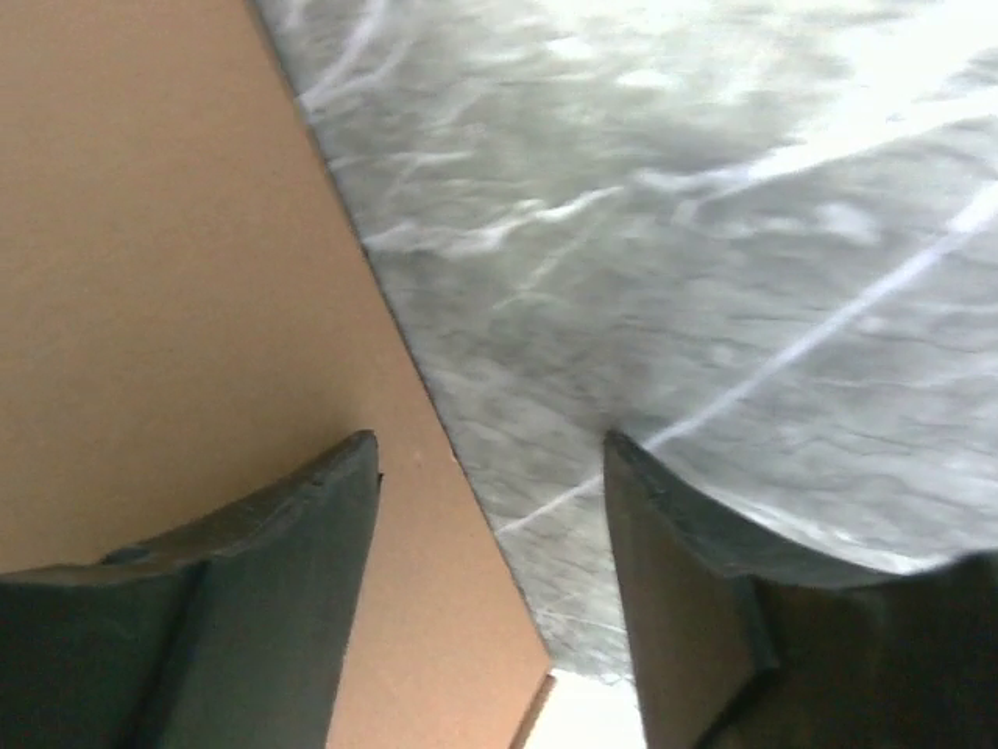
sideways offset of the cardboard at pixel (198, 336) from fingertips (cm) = left by 5.3
